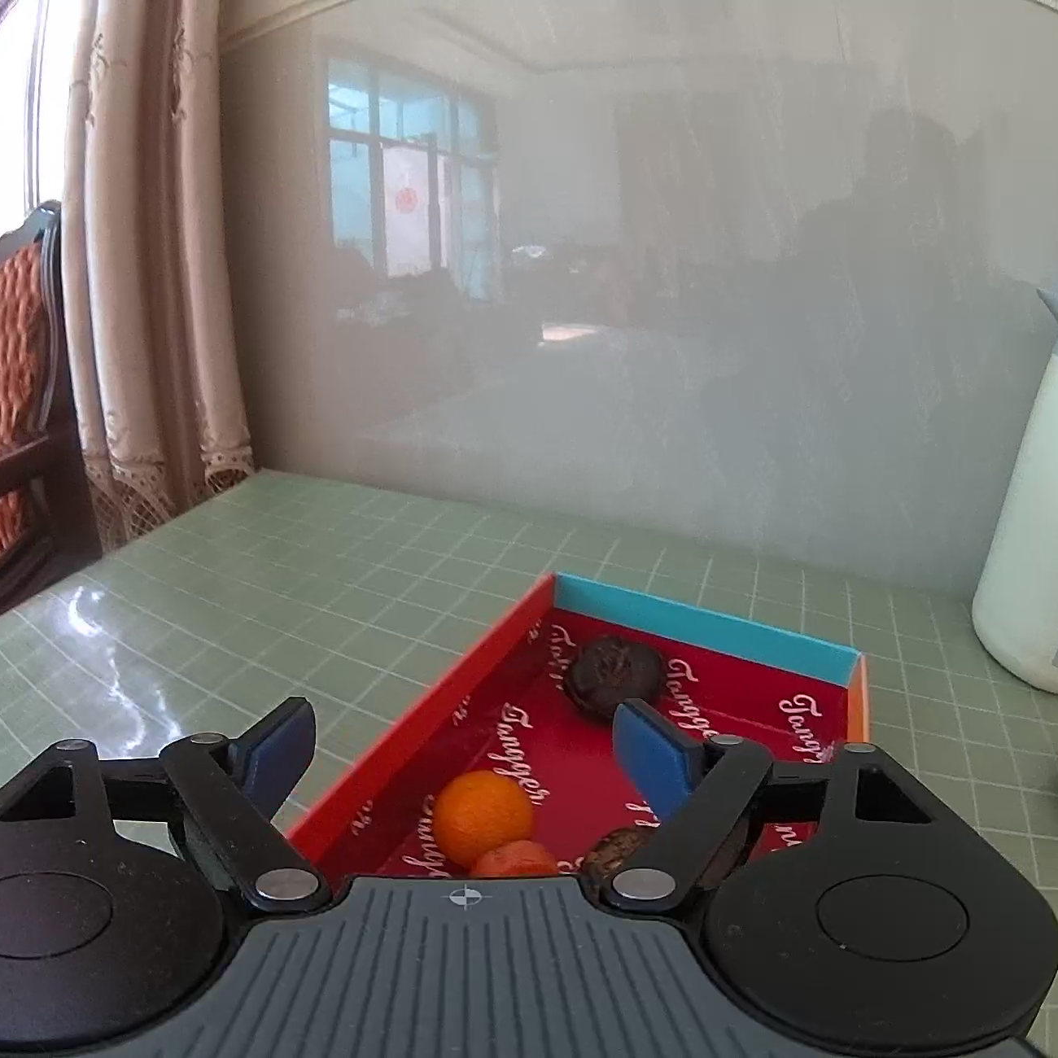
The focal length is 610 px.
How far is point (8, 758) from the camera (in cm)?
24.6
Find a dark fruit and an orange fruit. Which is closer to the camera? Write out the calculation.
Dark fruit: at (613, 670), depth ≈ 28.1 cm
Orange fruit: at (482, 810), depth ≈ 20.4 cm
Compare the depths: 20.4 < 28.1
Closer to the camera: orange fruit
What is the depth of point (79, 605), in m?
0.381
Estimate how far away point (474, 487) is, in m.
0.566
